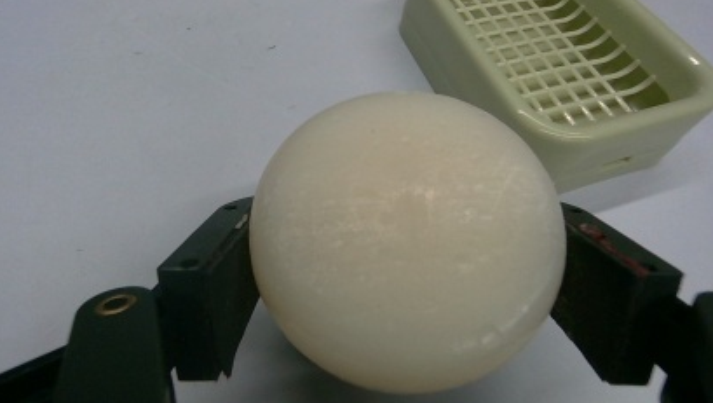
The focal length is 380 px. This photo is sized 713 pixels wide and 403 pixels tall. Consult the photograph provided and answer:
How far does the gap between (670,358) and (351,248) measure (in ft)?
0.187

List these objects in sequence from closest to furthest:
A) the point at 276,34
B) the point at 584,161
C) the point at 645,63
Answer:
the point at 584,161, the point at 645,63, the point at 276,34

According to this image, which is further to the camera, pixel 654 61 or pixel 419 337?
pixel 654 61

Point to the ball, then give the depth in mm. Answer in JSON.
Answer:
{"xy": [407, 241], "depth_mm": 67}

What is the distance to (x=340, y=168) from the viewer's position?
7.3cm

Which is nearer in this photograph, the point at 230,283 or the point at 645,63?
the point at 230,283

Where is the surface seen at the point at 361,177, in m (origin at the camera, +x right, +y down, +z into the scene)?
(0.001, -0.005, 0.071)

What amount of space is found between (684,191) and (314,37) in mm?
174

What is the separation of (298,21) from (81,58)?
0.102 m

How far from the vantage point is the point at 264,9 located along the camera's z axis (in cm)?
19.5

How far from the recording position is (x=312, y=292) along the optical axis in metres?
0.067

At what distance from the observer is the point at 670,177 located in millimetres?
153

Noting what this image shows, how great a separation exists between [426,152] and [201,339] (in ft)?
0.175

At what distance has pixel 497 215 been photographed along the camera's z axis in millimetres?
69

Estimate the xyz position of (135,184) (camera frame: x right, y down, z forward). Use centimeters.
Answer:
(-8.3, -0.7, 14.1)

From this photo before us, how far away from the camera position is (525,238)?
0.068 m

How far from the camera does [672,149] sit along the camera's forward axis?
0.147 meters

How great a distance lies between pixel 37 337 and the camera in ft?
0.371
